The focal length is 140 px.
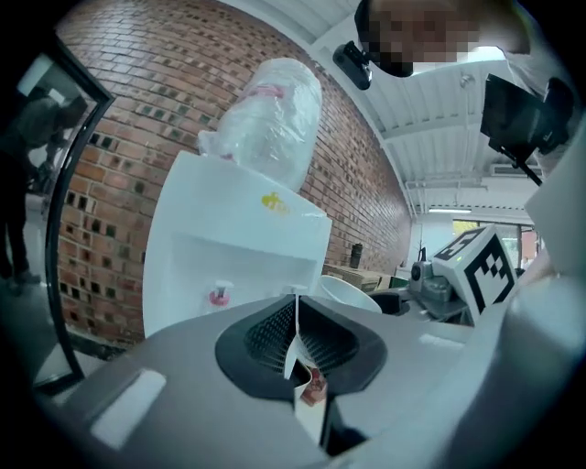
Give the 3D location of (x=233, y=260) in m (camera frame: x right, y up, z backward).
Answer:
(-0.077, -0.036, -0.166)

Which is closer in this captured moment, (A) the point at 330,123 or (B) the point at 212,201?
(B) the point at 212,201

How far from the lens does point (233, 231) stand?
0.531 ft

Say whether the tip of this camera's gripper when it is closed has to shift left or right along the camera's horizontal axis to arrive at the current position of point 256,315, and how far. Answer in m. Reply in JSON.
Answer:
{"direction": "left", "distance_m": 0.031}

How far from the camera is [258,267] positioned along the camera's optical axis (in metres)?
0.190

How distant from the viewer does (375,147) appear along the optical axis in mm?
1485

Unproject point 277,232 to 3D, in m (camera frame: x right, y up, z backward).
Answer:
(-0.024, 0.000, -0.202)

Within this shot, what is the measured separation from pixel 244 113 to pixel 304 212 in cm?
22.9

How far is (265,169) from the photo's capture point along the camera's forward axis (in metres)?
0.254

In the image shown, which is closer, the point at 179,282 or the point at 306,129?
the point at 179,282

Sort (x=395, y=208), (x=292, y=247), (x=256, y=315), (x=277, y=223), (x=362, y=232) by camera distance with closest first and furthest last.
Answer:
(x=256, y=315), (x=277, y=223), (x=292, y=247), (x=362, y=232), (x=395, y=208)

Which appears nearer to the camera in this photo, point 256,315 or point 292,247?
point 256,315

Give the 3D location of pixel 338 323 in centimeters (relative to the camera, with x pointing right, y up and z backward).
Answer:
(2.4, -5.0, -6.5)

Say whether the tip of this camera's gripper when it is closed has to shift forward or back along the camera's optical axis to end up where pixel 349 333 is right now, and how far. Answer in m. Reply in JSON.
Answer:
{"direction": "back", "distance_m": 0.052}

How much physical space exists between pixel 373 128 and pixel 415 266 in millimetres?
2146

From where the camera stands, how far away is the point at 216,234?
15.0cm

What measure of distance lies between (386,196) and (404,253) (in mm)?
2374

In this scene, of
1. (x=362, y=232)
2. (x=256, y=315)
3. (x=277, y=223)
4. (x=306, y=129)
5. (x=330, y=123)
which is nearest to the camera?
(x=256, y=315)

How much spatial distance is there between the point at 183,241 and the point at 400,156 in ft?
10.810

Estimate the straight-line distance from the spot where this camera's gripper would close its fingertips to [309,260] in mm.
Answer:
148

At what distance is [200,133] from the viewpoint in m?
0.177

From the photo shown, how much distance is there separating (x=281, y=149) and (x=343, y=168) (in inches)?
36.77

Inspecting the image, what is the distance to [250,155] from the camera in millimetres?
232

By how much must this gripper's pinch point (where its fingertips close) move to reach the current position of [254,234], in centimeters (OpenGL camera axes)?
(-6.2, 5.1, -6.9)

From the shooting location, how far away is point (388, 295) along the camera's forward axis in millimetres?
139

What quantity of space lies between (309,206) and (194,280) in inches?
8.20

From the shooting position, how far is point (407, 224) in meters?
3.219
